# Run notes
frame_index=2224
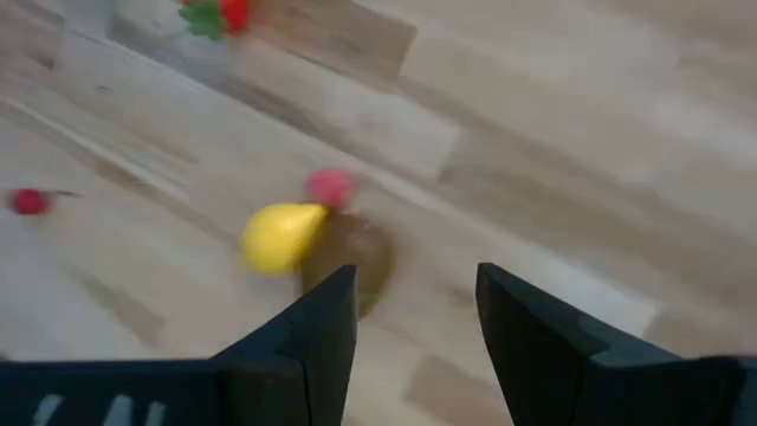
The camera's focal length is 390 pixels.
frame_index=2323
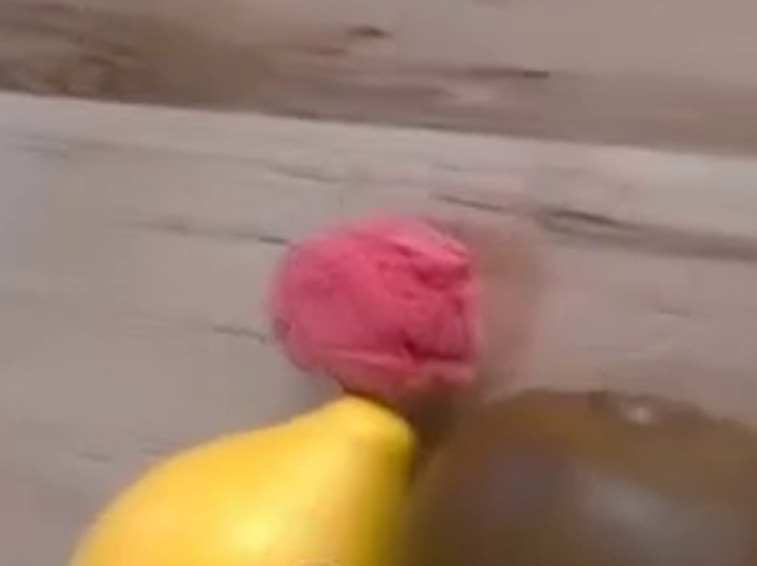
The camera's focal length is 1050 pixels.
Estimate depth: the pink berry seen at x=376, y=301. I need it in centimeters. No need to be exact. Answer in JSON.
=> {"estimate_cm": 13}
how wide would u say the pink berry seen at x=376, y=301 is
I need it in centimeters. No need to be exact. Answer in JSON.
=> {"estimate_cm": 3}
